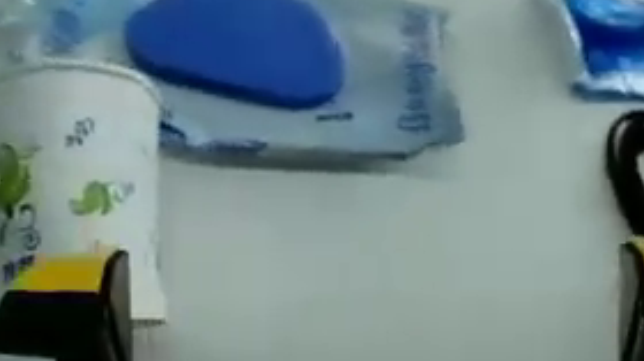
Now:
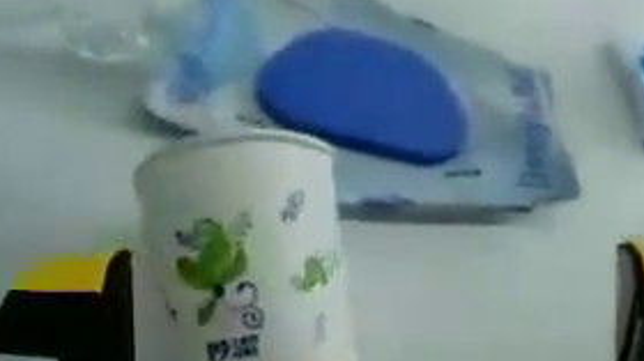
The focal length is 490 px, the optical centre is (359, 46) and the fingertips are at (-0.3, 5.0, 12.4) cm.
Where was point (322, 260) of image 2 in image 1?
[107, 185]
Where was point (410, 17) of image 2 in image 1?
out of view
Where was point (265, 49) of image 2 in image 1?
[137, 0]
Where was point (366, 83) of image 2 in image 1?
[236, 28]
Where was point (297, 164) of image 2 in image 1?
[93, 91]
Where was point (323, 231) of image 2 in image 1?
[121, 160]
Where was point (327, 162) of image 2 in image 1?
[141, 94]
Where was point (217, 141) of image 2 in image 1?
[23, 71]
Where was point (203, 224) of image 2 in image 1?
[3, 149]
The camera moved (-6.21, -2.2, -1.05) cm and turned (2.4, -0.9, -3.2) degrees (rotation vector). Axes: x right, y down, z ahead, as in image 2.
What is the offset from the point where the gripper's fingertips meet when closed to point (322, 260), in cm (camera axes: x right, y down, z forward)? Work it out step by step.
Match in image 1: (107, 185)
Lens distortion: too large to triangulate
Estimated depth ≈ 13.8 cm
Right of the camera ≈ -1.1 cm
Down from the camera ≈ 6.5 cm
From the fingertips = (right, down, depth) - fingertips = (-1.1, 6.5, 13.8) - (-0.3, 5.0, 12.4) = (-0.8, 1.5, 1.4) cm
Between the fingers? maybe
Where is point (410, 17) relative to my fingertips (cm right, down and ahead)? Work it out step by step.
Match in image 1: out of view, so can't triangulate
Estimated depth ≈ 29.5 cm
Right of the camera = (x - centre x) · depth / focal length = (410 - 359) · 29.5 / 490 = 3.1 cm
Down from the camera = (y - centre y) · depth / focal length = (17 - 46) · 29.5 / 490 = -1.7 cm
From the fingertips = (right, down, depth) - fingertips = (3.1, -1.7, 29.5) - (-0.3, 5.0, 12.4) = (3.4, -6.7, 17.1) cm
Between the fingers? no
